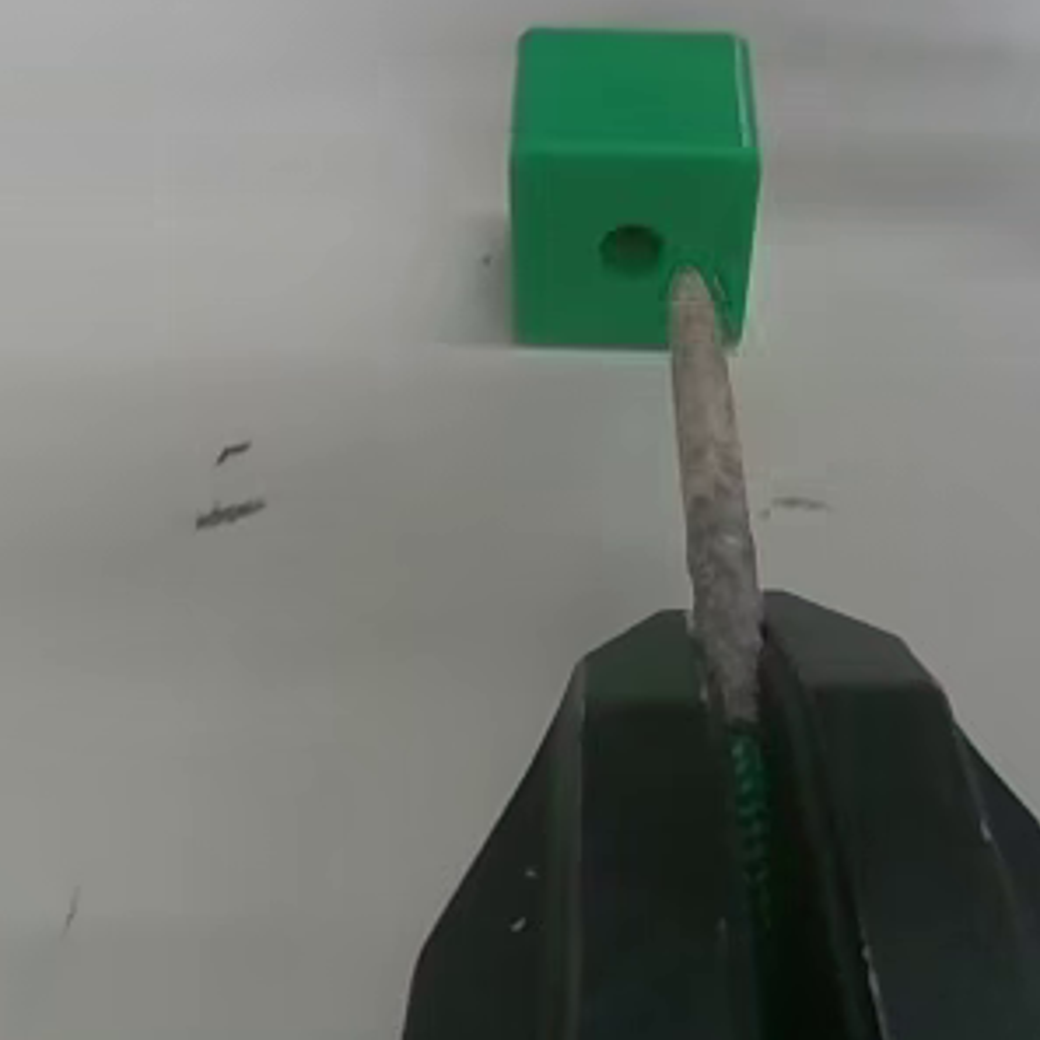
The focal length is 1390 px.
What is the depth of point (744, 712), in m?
0.085
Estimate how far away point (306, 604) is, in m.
0.141
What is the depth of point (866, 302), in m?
0.179
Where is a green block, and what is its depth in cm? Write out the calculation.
Position in the image: (639, 120)
Endpoints: (635, 33), (635, 344)
Apparent size = 344 - 33 = 311 px
Physical size ~ 3.8 cm
Depth = focal length * physical size / apparent size = 1390 * 3.8 / 311 = 17.0 cm
